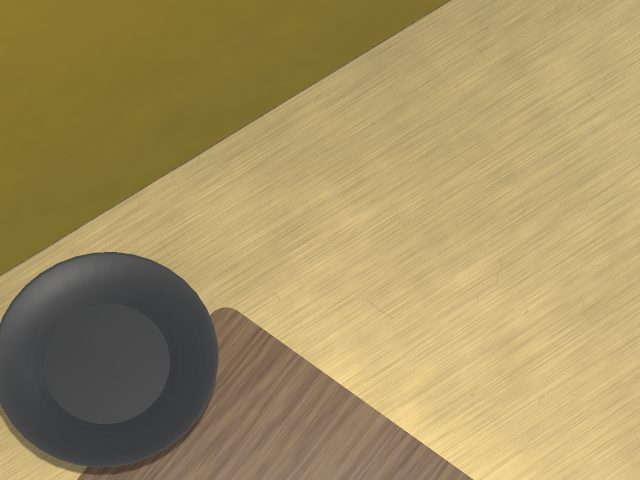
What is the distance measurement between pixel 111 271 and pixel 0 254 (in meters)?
0.558

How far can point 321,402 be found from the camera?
1594mm

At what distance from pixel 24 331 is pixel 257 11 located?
541 mm

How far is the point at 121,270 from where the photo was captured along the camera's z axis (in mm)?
1613

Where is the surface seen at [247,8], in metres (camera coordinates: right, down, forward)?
(-0.065, -0.208, 2.021)

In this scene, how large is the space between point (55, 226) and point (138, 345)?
0.590 m

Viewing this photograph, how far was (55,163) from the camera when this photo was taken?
6.726 feet

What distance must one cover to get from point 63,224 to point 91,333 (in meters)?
0.587

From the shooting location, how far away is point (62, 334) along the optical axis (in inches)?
63.22

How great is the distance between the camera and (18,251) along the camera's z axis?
2.169m

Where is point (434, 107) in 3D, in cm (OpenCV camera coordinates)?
(8.5, -9.9, 167.7)

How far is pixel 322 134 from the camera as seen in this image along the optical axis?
1.668 m

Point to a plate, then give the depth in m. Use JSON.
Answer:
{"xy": [106, 359], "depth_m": 1.599}

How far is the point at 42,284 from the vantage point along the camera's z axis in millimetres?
1607

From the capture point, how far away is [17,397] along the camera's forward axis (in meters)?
1.579
